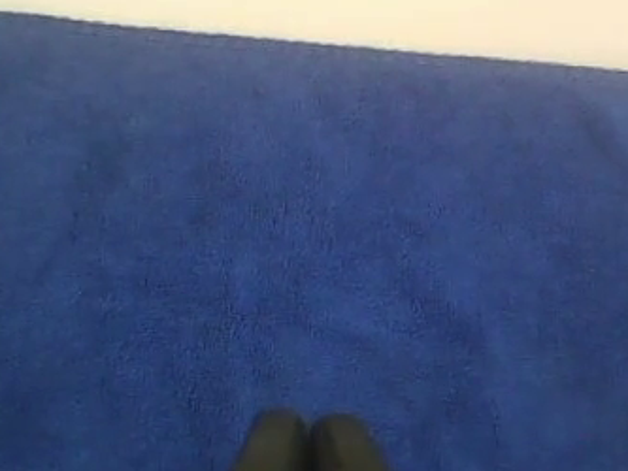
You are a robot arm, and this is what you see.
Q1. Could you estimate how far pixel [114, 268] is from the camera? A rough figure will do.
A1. About 21 cm from the camera.

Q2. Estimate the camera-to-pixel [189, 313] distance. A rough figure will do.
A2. I'd say 21 cm.

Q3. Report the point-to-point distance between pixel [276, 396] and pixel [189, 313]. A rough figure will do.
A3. Roughly 3 cm in a straight line.

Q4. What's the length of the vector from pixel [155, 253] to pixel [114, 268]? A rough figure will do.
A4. They're about 1 cm apart.

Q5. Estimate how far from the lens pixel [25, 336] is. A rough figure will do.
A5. Looks like 21 cm.

